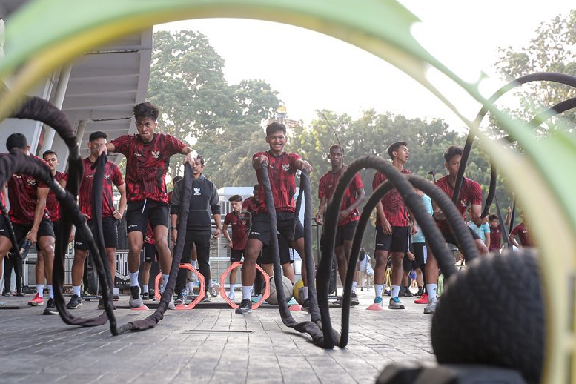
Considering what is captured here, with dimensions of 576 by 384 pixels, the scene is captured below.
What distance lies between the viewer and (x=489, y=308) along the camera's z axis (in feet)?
5.88

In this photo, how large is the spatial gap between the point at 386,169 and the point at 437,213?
16.2 feet

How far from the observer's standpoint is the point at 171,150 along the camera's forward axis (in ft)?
28.6

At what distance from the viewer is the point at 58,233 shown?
5.13 metres

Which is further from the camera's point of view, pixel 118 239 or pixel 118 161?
pixel 118 161

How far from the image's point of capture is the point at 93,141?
26.1ft

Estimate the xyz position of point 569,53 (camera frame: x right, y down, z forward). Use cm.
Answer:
(1250, -614, 3139)

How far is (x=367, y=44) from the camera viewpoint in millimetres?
1476

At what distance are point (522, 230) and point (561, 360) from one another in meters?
13.2

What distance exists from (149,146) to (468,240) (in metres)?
6.81

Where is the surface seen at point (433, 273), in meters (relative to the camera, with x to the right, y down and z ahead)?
(2.08, 1.16, 9.96)

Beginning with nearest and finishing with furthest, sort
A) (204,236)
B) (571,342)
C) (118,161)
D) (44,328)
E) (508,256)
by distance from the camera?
(571,342) → (508,256) → (44,328) → (204,236) → (118,161)

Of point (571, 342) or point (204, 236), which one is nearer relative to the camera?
point (571, 342)

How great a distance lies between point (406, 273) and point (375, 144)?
34857mm

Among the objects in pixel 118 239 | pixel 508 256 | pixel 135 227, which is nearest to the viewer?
pixel 508 256

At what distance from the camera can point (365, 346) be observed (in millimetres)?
4891

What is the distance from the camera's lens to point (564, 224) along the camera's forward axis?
1299 millimetres

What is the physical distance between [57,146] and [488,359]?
91.0 feet

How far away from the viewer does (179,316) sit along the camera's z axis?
28.3ft

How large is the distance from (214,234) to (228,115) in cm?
4731

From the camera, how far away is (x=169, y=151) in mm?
8732

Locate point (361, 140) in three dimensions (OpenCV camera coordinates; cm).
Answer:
(565, -397, 5366)

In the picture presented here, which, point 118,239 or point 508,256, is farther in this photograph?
point 118,239
